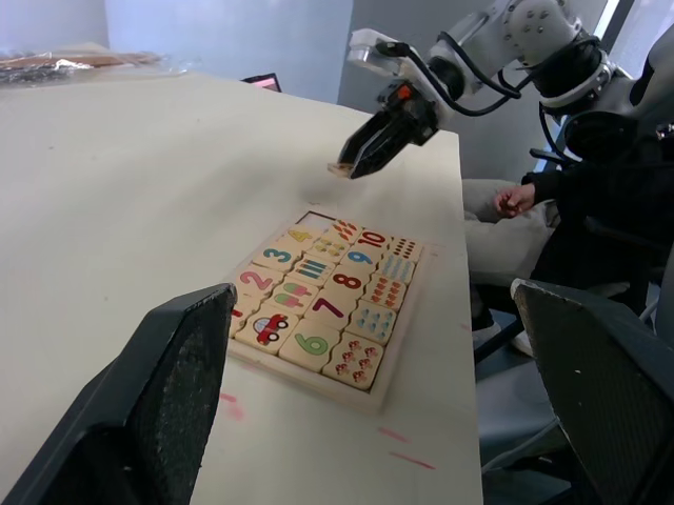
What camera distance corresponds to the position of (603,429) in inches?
2.77

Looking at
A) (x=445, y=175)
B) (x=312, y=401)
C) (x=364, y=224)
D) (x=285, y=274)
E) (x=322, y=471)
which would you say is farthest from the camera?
(x=445, y=175)

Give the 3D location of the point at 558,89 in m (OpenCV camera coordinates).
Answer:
(0.224, -0.165, 0.414)

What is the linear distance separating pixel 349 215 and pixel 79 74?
1.730 feet

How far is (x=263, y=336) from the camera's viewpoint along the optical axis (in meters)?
0.248

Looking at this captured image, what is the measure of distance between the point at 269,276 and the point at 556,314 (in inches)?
9.22

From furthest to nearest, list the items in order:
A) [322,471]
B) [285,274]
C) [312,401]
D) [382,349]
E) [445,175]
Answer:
[445,175], [285,274], [382,349], [312,401], [322,471]

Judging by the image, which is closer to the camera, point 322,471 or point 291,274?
point 322,471

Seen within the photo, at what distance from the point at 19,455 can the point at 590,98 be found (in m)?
0.511

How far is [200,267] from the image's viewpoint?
0.980 feet

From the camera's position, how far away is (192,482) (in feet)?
0.240

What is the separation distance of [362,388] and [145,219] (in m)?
0.227

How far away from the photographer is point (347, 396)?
8.90 inches

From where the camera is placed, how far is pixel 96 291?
0.842ft

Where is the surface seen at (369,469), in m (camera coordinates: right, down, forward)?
(0.015, 0.102, 0.193)

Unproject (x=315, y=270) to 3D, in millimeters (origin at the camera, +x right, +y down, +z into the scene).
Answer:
(-17, 14, 317)

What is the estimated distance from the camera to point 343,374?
23.6 centimetres

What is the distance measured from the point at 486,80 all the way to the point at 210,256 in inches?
12.34

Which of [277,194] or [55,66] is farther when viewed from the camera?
[55,66]

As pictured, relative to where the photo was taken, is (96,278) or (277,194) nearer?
(96,278)

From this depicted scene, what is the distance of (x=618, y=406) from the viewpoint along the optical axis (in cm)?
6.7

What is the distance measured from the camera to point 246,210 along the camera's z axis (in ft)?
1.258

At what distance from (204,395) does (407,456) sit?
154mm
